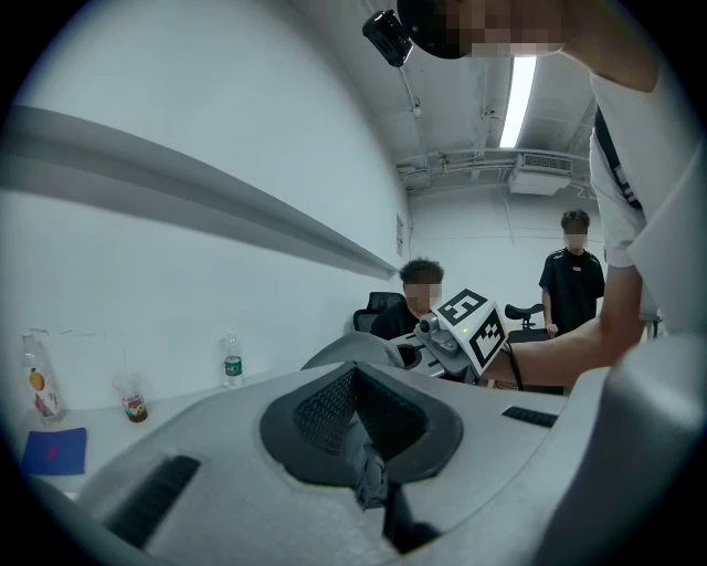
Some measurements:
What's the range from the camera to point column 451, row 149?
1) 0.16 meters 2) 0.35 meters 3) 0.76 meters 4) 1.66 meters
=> 4
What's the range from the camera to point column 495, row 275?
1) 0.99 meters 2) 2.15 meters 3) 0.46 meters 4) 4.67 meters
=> 2
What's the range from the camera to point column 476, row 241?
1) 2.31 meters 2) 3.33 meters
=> 1
